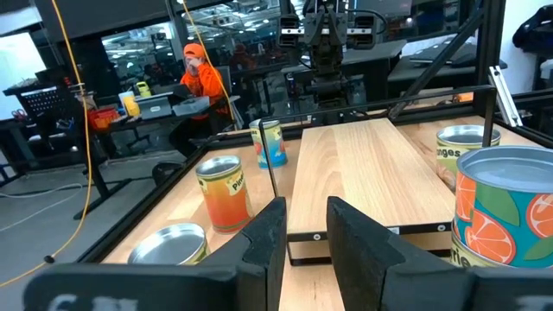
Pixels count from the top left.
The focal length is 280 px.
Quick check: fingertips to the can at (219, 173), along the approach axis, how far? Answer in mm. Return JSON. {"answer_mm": 255}
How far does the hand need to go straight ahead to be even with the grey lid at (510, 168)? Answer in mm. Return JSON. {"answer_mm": 71}
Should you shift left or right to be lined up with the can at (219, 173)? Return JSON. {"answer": "left"}
